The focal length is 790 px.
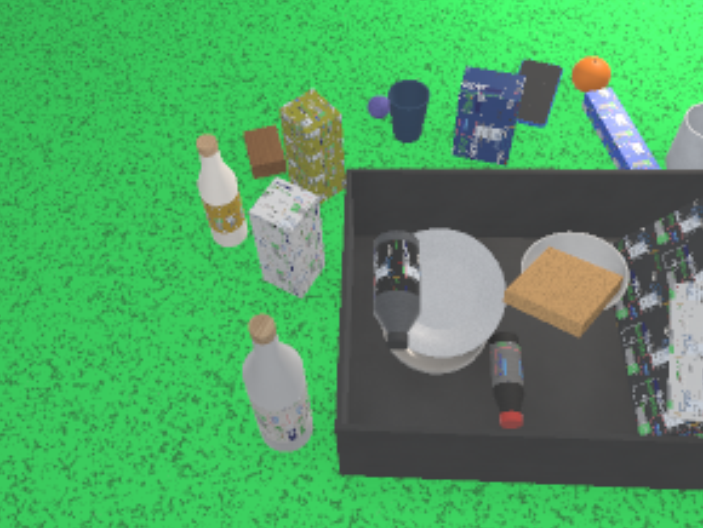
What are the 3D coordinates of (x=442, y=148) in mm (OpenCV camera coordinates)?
(161, -205, 1404)

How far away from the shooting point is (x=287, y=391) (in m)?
0.96

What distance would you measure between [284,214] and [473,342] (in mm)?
325

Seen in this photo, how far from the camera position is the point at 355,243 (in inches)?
51.09

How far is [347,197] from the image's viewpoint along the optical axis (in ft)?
3.74

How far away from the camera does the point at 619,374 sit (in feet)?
3.83

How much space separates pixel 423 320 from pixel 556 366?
201mm

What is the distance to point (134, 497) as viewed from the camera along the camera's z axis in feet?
3.57

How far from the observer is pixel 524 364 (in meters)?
1.18

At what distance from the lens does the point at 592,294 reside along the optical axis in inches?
44.36

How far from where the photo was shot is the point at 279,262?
118.5cm

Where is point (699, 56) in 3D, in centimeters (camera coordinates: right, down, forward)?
(65.2, -39.1, 150.6)

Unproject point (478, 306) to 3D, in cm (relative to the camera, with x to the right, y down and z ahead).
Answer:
(18.4, 6.0, 117.0)

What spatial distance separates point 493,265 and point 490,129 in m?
0.27

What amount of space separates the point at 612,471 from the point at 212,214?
66.9 centimetres

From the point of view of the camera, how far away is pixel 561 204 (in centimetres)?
121.7
